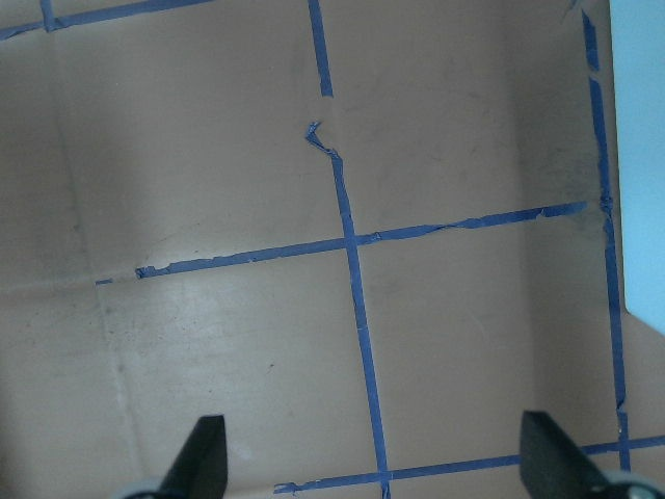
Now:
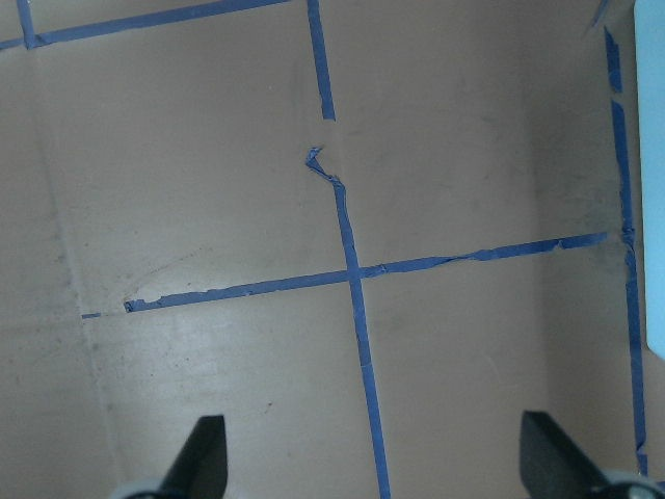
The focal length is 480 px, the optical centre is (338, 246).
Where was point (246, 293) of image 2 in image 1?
[250, 260]
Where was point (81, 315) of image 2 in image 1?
[95, 281]
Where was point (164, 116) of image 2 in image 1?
[174, 94]
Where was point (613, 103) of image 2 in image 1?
[591, 80]
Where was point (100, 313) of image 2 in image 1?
[113, 279]
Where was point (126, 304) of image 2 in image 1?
[137, 270]
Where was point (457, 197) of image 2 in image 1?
[447, 168]
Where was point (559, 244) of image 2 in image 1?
[542, 213]
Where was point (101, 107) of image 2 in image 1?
[115, 85]
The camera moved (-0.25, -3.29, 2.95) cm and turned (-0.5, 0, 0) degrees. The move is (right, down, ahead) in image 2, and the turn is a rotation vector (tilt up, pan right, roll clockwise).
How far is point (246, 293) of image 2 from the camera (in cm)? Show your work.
Same point in image 1: (250, 260)
Lens distortion: small
Without the rotation = (250, 260) rotated by (0.5, 0, 0) degrees = (250, 256)
Parallax in y = 256 − 293 = -37 px
Pixels from centre = 256 − 246 = 10 px
Depth = (focal length × move down − pixels from centre × move ahead) / parallax = (480 × (-3.29) − 10 × 2.95) / (-37) = (-1579.2 − 29.5) / (-37) = -1608.7 / (-37) = 43.5 cm
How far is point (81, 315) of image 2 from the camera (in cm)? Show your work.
Same point in image 1: (95, 281)
Lens distortion: small
Without the rotation = (95, 281) rotated by (0.5, 0, 0) degrees = (95, 277)
Parallax in y = 277 − 315 = -38 px
Pixels from centre = 277 − 246 = 31 px
Depth = (focal length × move down − pixels from centre × move ahead) / parallax = (480 × (-3.29) − 31 × 2.95) / (-38) = (-1579.2 − 91.45) / (-38) = -1670.65 / (-38) = 44.0 cm
